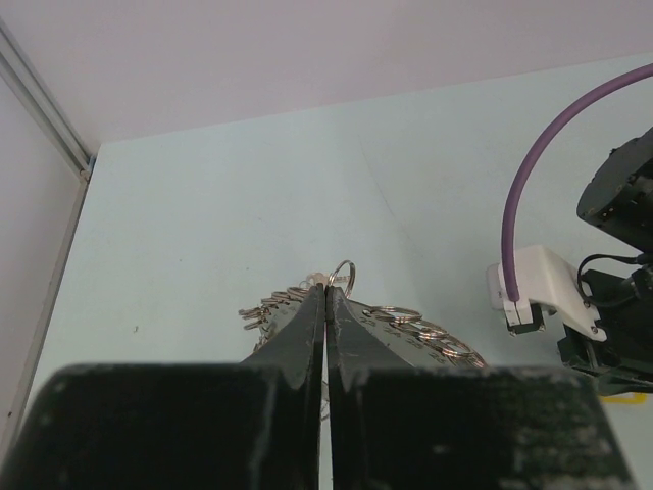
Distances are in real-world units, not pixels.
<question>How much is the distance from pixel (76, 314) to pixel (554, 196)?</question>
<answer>About 620 millimetres.</answer>
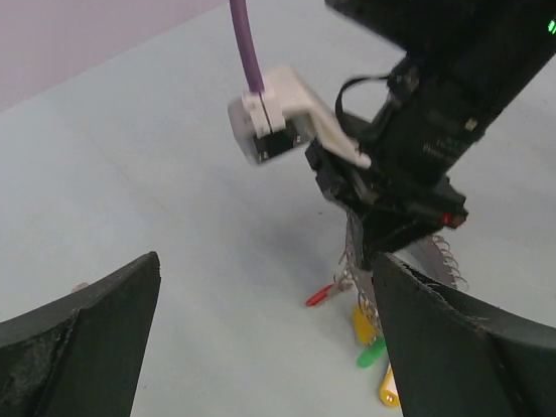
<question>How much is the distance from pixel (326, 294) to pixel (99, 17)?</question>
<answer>About 528 millimetres.</answer>
